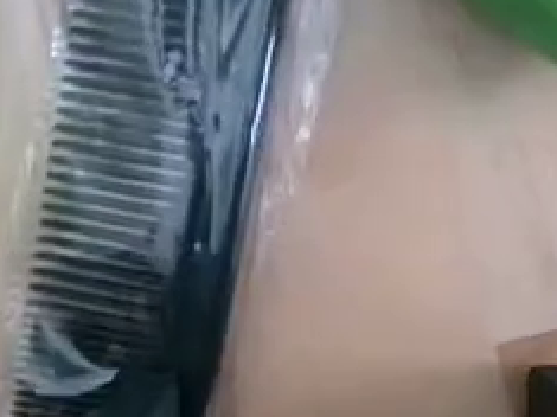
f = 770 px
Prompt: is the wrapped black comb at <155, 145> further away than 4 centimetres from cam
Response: Yes

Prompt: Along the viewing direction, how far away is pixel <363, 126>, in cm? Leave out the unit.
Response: 8.8

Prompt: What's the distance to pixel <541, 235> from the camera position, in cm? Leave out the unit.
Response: 8.8

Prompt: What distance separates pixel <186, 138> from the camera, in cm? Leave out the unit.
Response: 8.7

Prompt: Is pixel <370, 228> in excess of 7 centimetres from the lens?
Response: Yes

